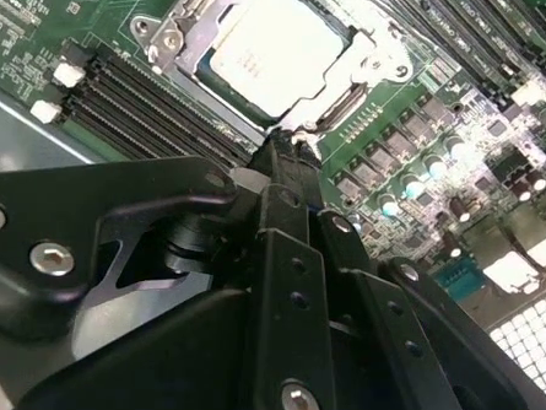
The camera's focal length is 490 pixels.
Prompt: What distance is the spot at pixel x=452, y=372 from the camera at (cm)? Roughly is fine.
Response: 10 cm

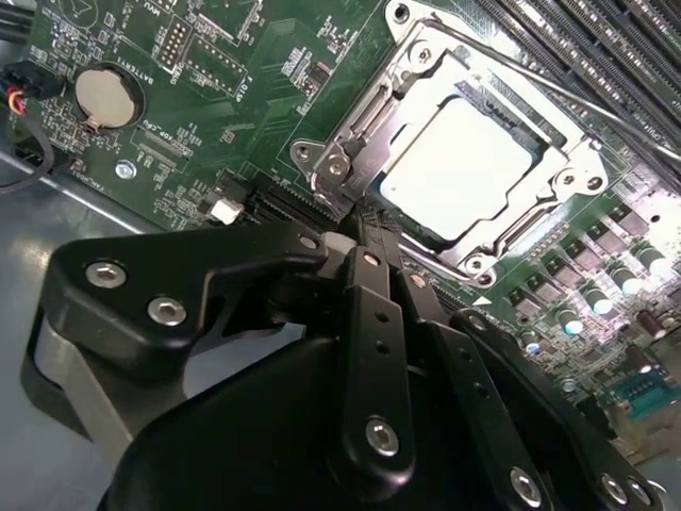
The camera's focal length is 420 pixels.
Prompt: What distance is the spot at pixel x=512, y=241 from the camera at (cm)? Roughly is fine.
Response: 17 cm

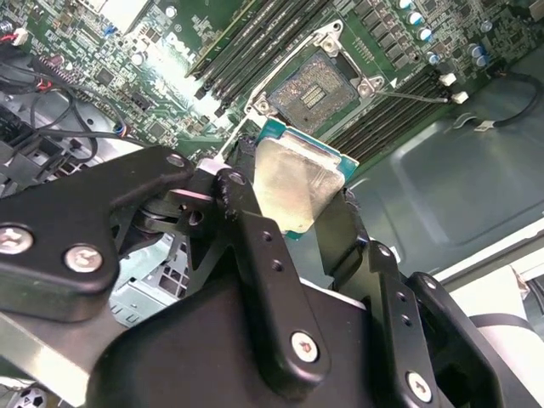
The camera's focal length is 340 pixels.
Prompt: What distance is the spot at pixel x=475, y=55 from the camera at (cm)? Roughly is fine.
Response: 26 cm

